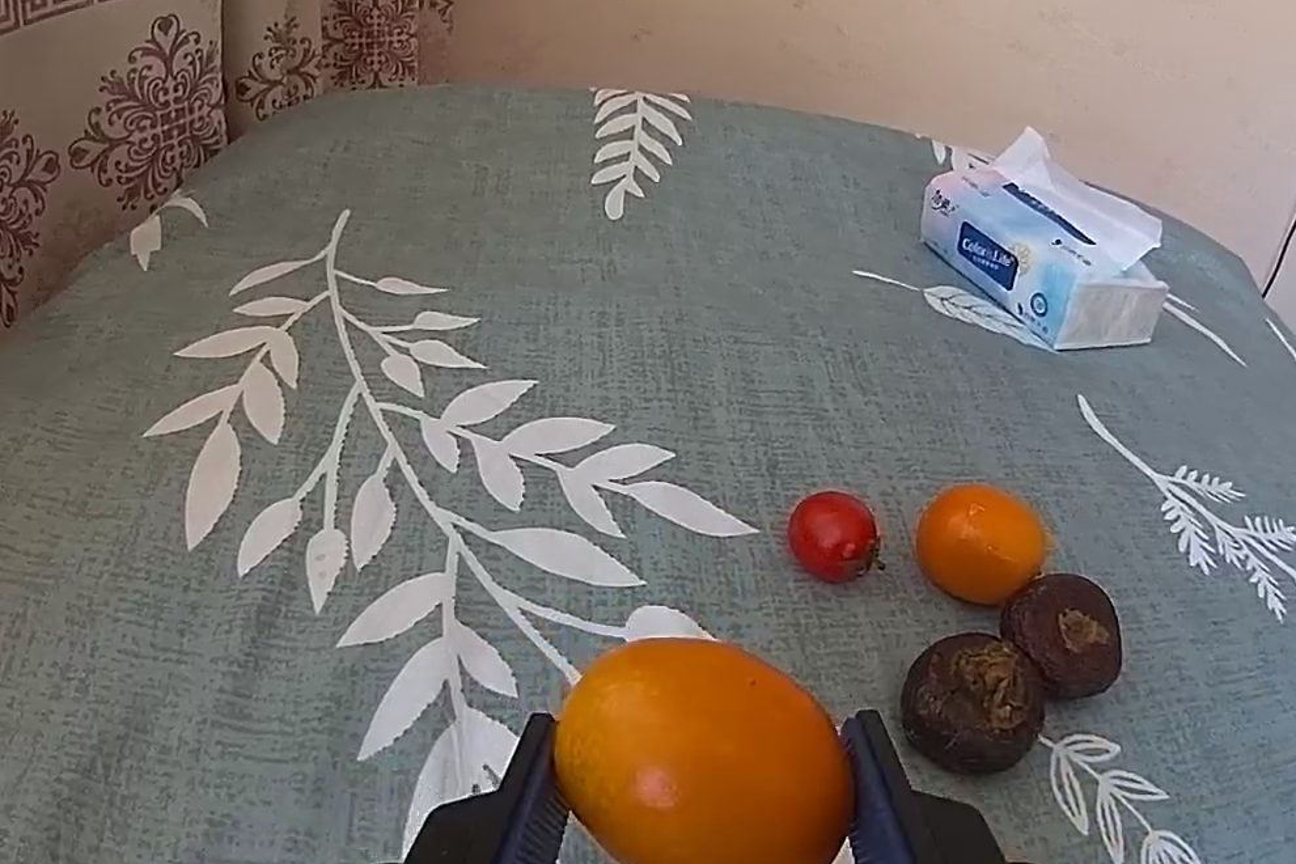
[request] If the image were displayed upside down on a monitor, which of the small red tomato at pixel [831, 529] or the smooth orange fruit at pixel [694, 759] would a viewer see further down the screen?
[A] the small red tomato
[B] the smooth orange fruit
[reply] [A] the small red tomato
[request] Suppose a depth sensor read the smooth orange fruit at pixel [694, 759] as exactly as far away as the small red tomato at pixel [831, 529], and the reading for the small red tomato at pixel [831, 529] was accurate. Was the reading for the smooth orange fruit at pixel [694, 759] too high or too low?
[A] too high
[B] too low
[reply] [A] too high
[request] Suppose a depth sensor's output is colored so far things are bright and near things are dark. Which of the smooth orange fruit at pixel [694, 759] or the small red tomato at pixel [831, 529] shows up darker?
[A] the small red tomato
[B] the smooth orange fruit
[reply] [B] the smooth orange fruit
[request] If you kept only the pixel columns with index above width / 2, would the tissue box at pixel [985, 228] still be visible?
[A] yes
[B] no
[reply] [A] yes
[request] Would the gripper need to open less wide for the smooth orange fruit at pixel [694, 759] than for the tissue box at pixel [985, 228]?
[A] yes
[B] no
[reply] [A] yes
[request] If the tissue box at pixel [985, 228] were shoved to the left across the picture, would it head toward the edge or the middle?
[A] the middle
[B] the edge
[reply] [A] the middle
